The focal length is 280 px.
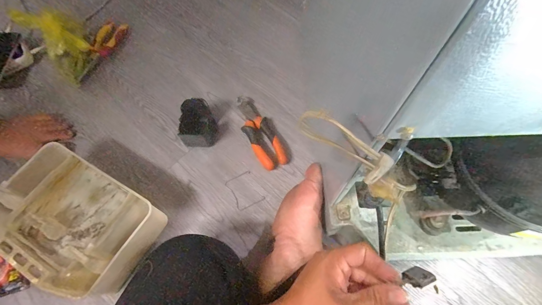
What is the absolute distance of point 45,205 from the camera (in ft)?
1.52

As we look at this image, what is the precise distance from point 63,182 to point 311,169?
16.70 inches

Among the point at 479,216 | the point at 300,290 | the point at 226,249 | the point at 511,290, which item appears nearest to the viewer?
the point at 300,290

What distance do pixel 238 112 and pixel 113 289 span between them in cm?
39.0

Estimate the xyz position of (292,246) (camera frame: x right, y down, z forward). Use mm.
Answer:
(33, 146, 432)

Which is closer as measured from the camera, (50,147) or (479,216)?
(479,216)

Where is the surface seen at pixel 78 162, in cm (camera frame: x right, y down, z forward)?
(-33.6, 1.8, 48.6)

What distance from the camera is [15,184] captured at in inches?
18.31

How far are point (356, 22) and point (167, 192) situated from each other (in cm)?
55.1

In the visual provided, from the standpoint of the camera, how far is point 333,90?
2.207ft

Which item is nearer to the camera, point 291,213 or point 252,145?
point 291,213

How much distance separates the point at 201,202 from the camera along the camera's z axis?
53.2 cm

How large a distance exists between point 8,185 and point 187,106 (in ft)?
1.04

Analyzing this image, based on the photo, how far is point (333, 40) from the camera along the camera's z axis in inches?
25.97

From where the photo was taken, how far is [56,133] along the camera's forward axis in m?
0.64

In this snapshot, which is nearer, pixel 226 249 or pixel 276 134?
pixel 226 249

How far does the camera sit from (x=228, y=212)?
518mm

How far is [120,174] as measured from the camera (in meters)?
0.55

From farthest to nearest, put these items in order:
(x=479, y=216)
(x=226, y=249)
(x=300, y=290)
(x=226, y=249) > (x=479, y=216) > (x=300, y=290)

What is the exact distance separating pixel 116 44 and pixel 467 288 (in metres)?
0.91

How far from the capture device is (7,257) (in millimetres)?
407

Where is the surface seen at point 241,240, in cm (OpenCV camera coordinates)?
(-5.4, 16.0, 50.5)

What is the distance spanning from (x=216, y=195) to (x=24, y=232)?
30.8cm
